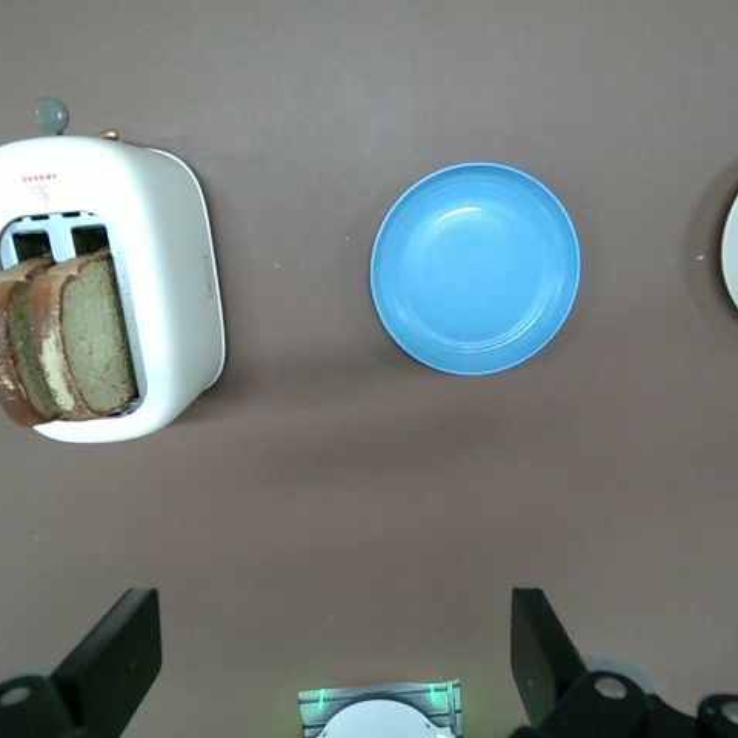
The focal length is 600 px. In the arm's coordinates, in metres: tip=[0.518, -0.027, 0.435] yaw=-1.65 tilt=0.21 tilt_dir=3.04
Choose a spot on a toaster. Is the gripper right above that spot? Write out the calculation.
Toaster: at (65, 196)
Going straight down, the gripper lands at: (366, 306)
Offset right in the picture ≈ -0.201 m
Offset up in the picture ≈ 0.111 m
Picture right, in the arm's axes = (cos(yaw), sin(yaw)) = (cos(-1.65), sin(-1.65)) = (-0.079, -0.997)
Picture up, in the arm's axes = (-sin(yaw), cos(yaw)) = (0.997, -0.079)
Move = offset right × picture right + offset up × picture up = -0.201 × (-0.079, -0.997) + 0.111 × (0.997, -0.079) = (0.127, 0.192) m
New position = tip + move = (0.518, -0.027) + (0.127, 0.192) = (0.645, 0.165) m
Length of the move = √(0.127² + 0.192²) = 0.230 m
Lined up (within 0.02 m)? 0.230 ≥ 0.02, so no
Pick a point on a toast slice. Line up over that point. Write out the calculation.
Toast slice: at (79, 322)
Going straight down, the gripper lands at: (366, 306)
Offset right in the picture ≈ -0.184 m
Offset up in the picture ≈ 0.032 m (measured in the arm's xy plane; from this camera angle, the point appears below the landing spot)
Picture right, in the arm's axes = (cos(yaw), sin(yaw)) = (cos(-1.65), sin(-1.65)) = (-0.079, -0.997)
Picture up, in the arm's axes = (-sin(yaw), cos(yaw)) = (0.997, -0.079)
Move = offset right × picture right + offset up × picture up = -0.184 × (-0.079, -0.997) + 0.032 × (0.997, -0.079) = (0.046, 0.181) m
New position = tip + move = (0.518, -0.027) + (0.046, 0.181) = (0.564, 0.154) m
Length of the move = √(0.046² + 0.181²) = 0.187 m
Lined up to begin with (within 0.02 m)? 0.187 ≥ 0.02, so no
